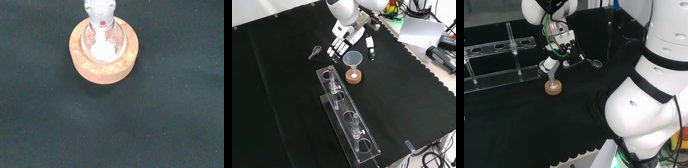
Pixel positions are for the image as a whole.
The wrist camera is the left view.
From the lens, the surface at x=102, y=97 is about 25.2 cm away.
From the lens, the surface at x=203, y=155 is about 23.5 cm away.
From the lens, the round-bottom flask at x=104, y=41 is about 22.3 cm away.
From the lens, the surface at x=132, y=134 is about 23.9 cm away.
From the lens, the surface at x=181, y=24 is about 29.5 cm away.
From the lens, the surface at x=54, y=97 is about 24.9 cm away.
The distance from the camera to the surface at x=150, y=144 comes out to 23.6 cm.
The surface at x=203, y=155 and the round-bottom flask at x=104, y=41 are 16.3 cm apart.
